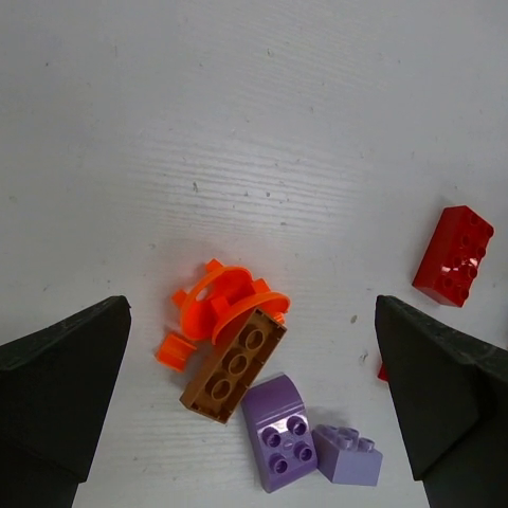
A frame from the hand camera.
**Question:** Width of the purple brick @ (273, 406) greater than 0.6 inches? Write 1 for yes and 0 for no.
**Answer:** 1

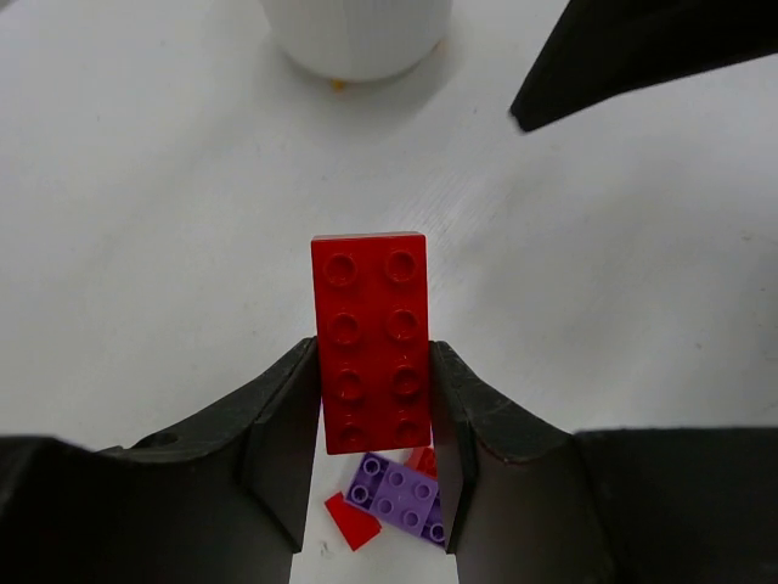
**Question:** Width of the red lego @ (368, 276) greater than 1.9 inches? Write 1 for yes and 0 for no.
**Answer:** 0

